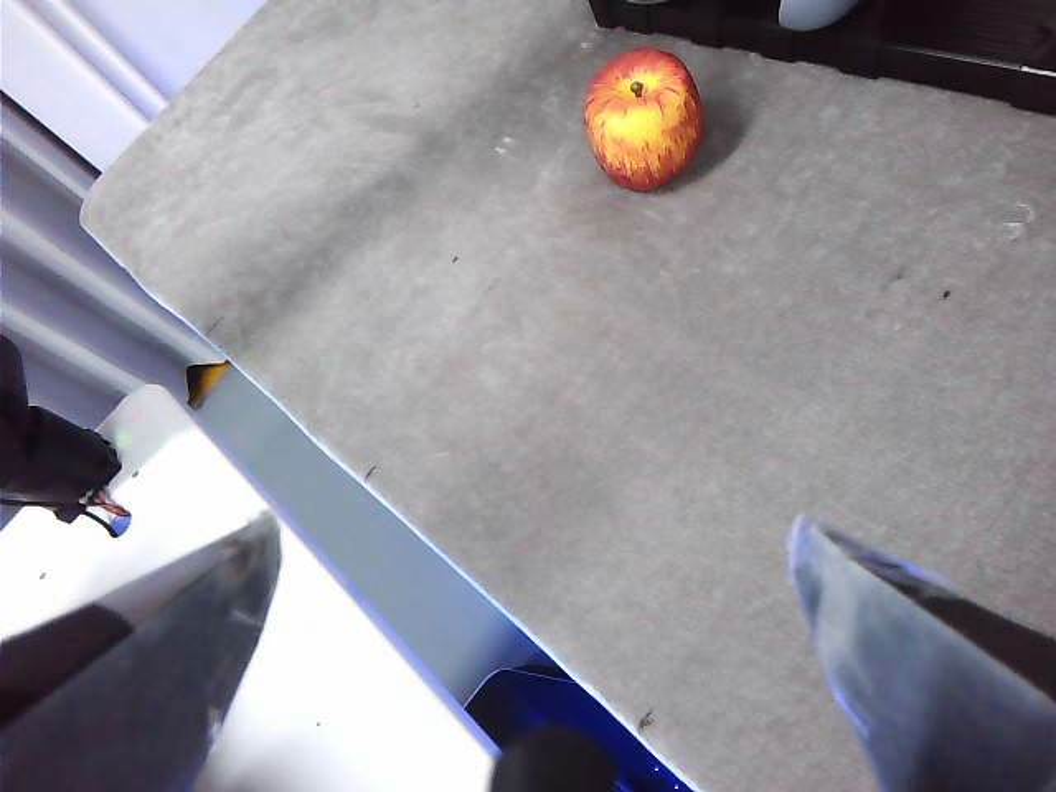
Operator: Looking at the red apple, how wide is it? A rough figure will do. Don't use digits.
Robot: Sixty-four millimetres
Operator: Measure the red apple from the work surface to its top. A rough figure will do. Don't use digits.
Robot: Sixty-four millimetres
